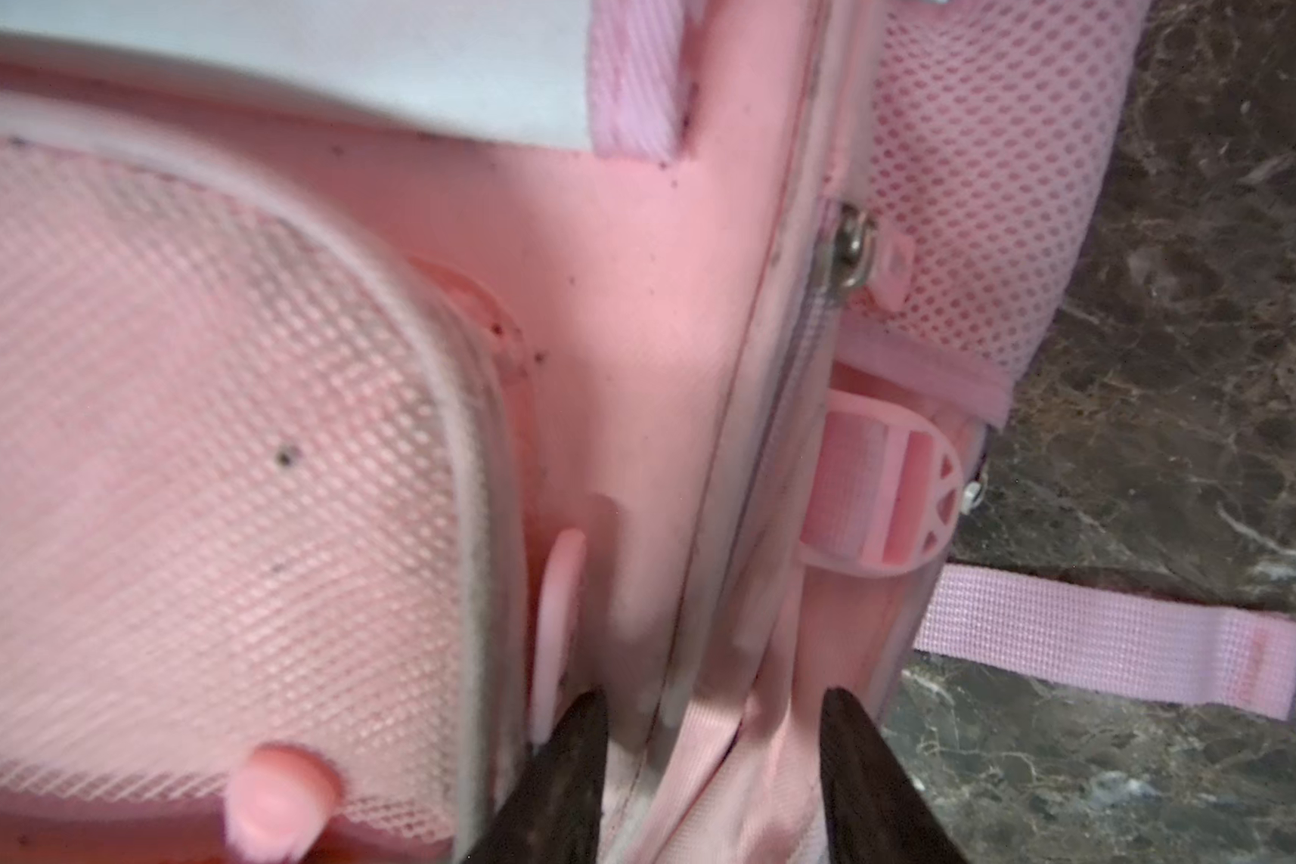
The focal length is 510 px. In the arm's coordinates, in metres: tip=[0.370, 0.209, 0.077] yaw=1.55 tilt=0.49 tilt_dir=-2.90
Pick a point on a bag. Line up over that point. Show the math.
Bag: pixel (299, 408)
Where the gripper would land: (703, 718)
Offset right in the picture: about -0.040 m
Offset up in the picture: about 0.053 m
Picture right, in the arm's axes = (cos(yaw), sin(yaw)) = (cos(1.55), sin(1.55)) = (0.021, 1.000)
Picture up, in the arm's axes = (-sin(yaw), cos(yaw)) = (-1.000, 0.021)
Move = offset right * picture right + offset up * picture up = -0.040 * (0.021, 1.000) + 0.053 * (-1.000, 0.021) = (-0.054, -0.039) m
New position = tip + move = (0.370, 0.209) + (-0.054, -0.039) = (0.316, 0.170) m
Distance to move = sqrt((-0.054)^2 + (-0.039)^2) = 0.067 m
Lined up already (within 0.02 m)? 0.067 >= 0.02, so no
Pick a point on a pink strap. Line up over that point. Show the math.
Pink strap: pixel (1089, 639)
Where the gripper would land: (703, 718)
Offset right in the picture: about 0.104 m
Offset up in the picture: about -0.007 m, ignoring height (the point only appears above the landing spot because of the viewpoint)
Picture right, in the arm's axes = (cos(yaw), sin(yaw)) = (cos(1.55), sin(1.55)) = (0.021, 1.000)
Picture up, in the arm's axes = (-sin(yaw), cos(yaw)) = (-1.000, 0.021)
Move = offset right * picture right + offset up * picture up = 0.104 * (0.021, 1.000) + (-0.007) * (-1.000, 0.021) = (0.009, 0.104) m
New position = tip + move = (0.370, 0.209) + (0.009, 0.104) = (0.379, 0.313) m
Distance to move = sqrt(0.009^2 + 0.104^2) = 0.104 m
Lined up already (within 0.02 m)? 0.104 >= 0.02, so no
